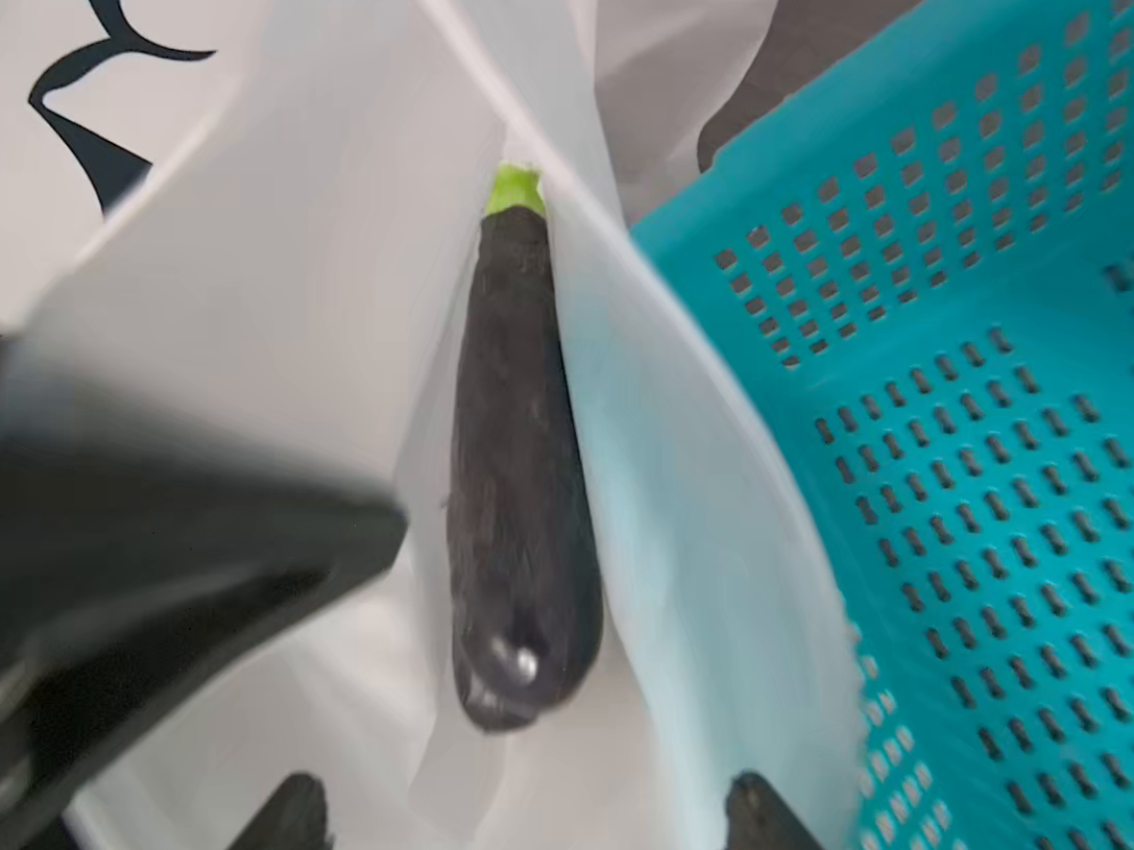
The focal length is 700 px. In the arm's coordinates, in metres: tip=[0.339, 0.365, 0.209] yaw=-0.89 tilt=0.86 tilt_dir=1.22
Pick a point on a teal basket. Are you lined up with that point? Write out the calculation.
Teal basket: pixel (1128, 280)
Spot straight below the gripper: (809, 679)
Error right in the image ≈ 0.108 m
Error up in the image ≈ 0.120 m
Image right, in the arm's axes = (cos(yaw), sin(yaw)) = (cos(-0.89), sin(-0.89)) = (0.629, -0.777)
Image up, in the arm's axes = (-sin(yaw), cos(yaw)) = (0.777, 0.629)
Move = error right × image right + error up × image up = 0.108 × (0.629, -0.777) + 0.120 × (0.777, 0.629) = (0.161, -0.008) m
Target = tip + move = (0.339, 0.365) + (0.161, -0.008) = (0.500, 0.357) m
Length of the move = √(0.161² + (-0.008)²) = 0.161 m
Lined up (within 0.02 m)? 0.161 ≥ 0.02, so no
